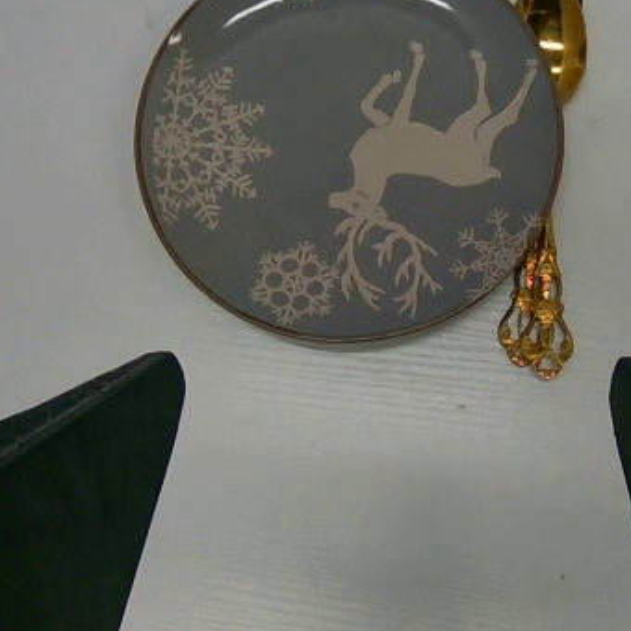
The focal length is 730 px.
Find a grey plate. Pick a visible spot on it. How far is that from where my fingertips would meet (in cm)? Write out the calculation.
Where the fingertips would meet: at (395, 371), depth ≈ 14.9 cm
Grey plate: at (346, 136), depth ≈ 37.4 cm
Ahead = object depth - fingertip depth = 37.4 - 14.9 = 22.5 cm
Right of the fingertips ≈ -3.4 cm
Down from the fingertips ≈ -9.5 cm
Total distance = √(ahead² + right² + down²) = √(22.5² + (-3.4)² + (-9.5)²) = 24.7 cm
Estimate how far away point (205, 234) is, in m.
0.355
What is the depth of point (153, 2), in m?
0.398
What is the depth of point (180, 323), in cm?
36.3
